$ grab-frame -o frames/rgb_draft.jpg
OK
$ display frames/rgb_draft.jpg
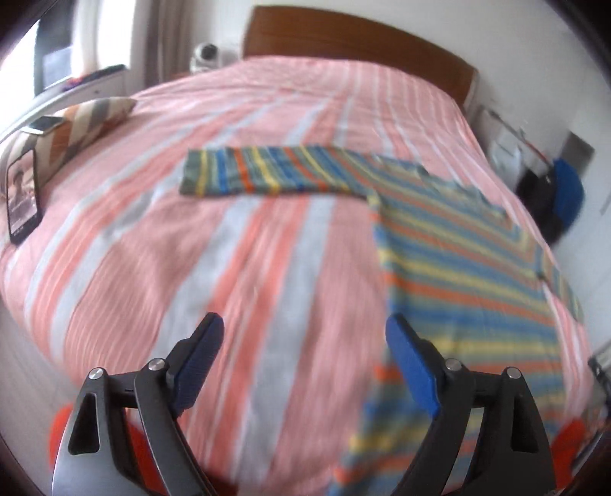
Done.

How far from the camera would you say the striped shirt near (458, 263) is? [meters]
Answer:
Approx. 0.256m.
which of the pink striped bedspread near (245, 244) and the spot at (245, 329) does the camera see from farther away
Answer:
The pink striped bedspread near (245, 244).
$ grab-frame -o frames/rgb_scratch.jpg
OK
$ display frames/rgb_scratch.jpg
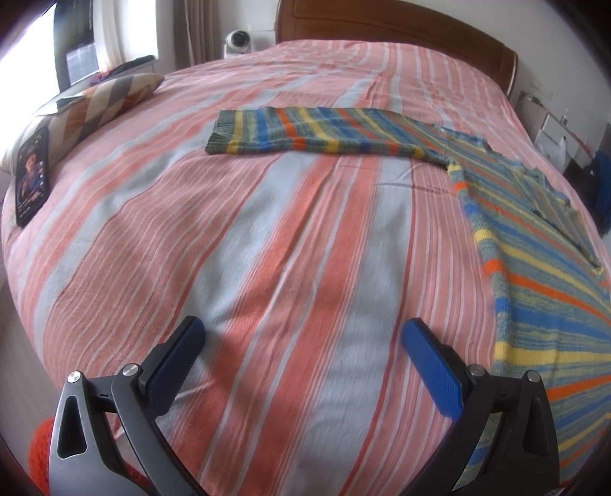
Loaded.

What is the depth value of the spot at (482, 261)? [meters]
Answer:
Approx. 0.130m.
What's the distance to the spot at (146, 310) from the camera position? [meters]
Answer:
Approx. 0.097m.
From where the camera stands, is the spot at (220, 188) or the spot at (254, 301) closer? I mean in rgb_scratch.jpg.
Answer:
The spot at (254, 301).
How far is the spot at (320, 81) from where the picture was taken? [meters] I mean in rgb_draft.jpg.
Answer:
Approx. 1.040m.
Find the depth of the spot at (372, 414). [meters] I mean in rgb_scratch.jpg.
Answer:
Approx. 0.079m.
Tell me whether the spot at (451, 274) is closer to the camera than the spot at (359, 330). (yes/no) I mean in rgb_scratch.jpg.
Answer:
No.
